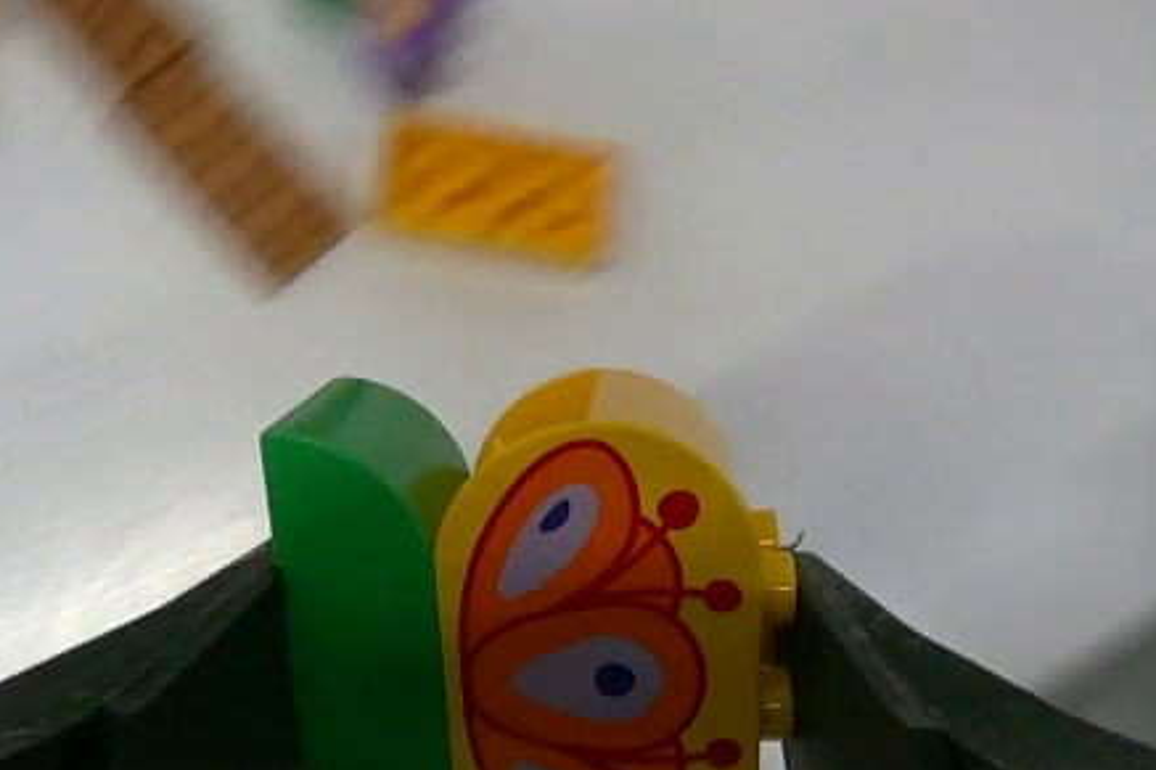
[request] If columns are counted from the image's left edge, is the yellow lego at [609, 567]'s column number minus the green lego at [363, 469]'s positive or negative?
[reply] Positive.
[request] If you rotated the image a full 360 degrees, which side of the green lego at [363, 469] would the yellow lego at [609, 567] be on, right or left?
[reply] Right.
